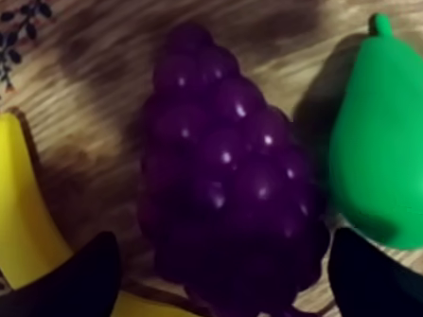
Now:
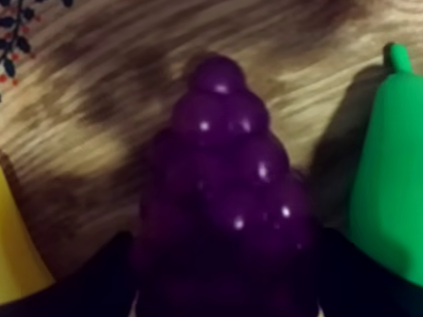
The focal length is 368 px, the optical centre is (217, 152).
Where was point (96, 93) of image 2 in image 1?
[109, 55]
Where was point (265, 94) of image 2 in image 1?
[263, 56]
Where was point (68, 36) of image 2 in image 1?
[87, 3]
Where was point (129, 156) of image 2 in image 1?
[137, 113]
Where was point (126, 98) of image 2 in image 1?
[138, 59]
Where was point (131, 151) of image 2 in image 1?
[140, 108]
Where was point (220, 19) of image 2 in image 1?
out of view
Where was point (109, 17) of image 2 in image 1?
out of view
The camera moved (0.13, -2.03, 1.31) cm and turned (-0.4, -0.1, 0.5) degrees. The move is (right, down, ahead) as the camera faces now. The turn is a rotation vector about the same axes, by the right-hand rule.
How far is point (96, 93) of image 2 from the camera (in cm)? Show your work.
Same point in image 1: (109, 55)
Lens distortion: too large to triangulate
Depth by eye ≈ 14.1 cm
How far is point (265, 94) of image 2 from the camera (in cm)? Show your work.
Same point in image 1: (263, 56)
Lens distortion: small
Corrected for the turn = (263, 56) rotated by (0.4, 0.1, -0.5) degrees = (263, 53)
Parallax in y = 53 - 94 = -41 px
Pixels from centre = 53 - 152 = -99 px
Depth = (focal length × move down - pixels from centre × move ahead) / parallax = (368 × (-2.03) - (-99) × 1.31) / (-41) = (-747.04 - (-129.69)) / (-41) = -617.35 / (-41) = 15.1 cm
